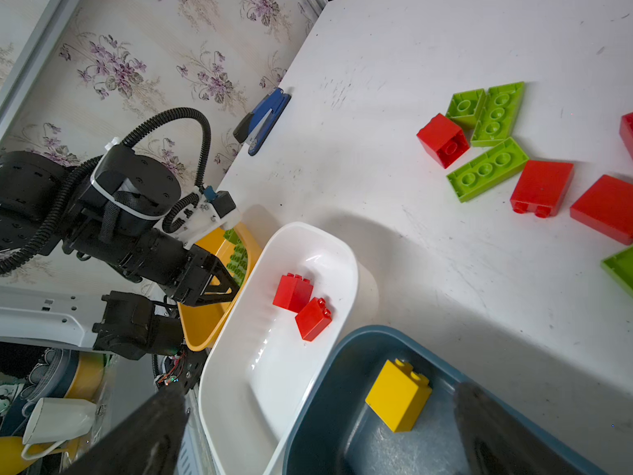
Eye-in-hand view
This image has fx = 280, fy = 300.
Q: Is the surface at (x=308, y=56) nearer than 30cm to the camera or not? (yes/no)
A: no
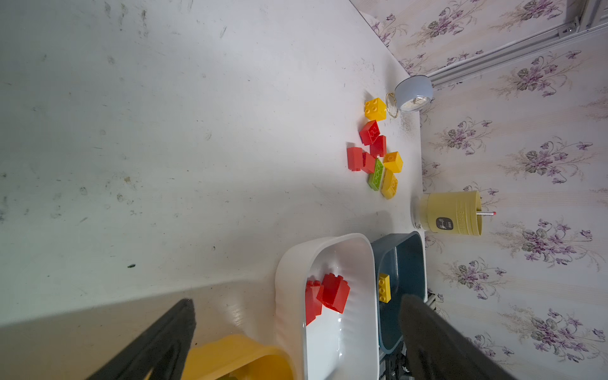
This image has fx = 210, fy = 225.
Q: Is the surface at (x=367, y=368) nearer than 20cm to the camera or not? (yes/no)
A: no
